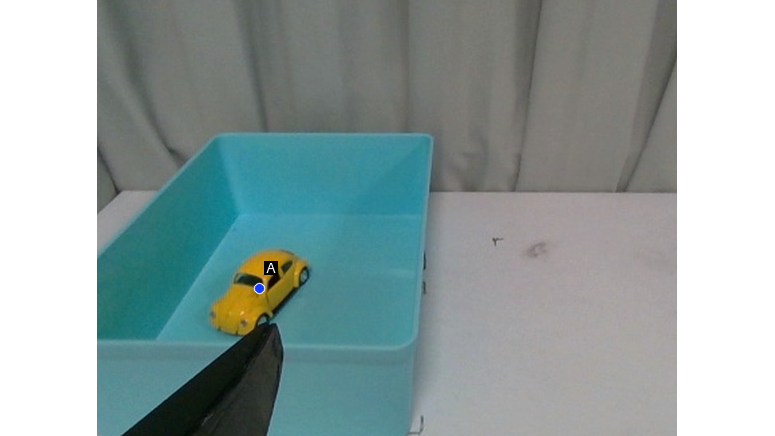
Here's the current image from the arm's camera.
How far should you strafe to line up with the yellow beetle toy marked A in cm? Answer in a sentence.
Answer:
My estimate is 16.1 cm to the left.
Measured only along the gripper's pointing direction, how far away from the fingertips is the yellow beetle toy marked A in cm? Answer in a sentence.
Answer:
The yellow beetle toy marked A is 28.3 cm ahead.
